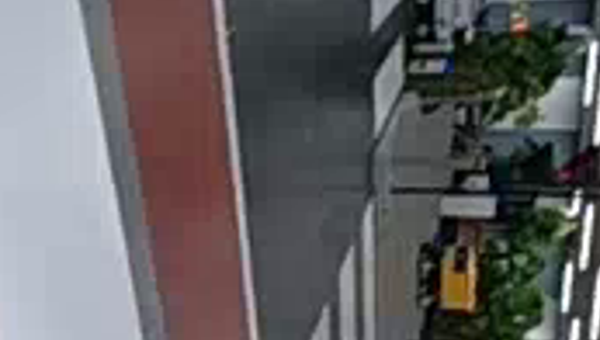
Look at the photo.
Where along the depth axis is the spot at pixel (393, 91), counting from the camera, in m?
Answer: 8.034
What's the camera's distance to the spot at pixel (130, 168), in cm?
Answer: 233.0
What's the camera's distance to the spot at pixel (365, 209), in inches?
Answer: 257.5
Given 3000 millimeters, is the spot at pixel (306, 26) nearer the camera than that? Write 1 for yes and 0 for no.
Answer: 0
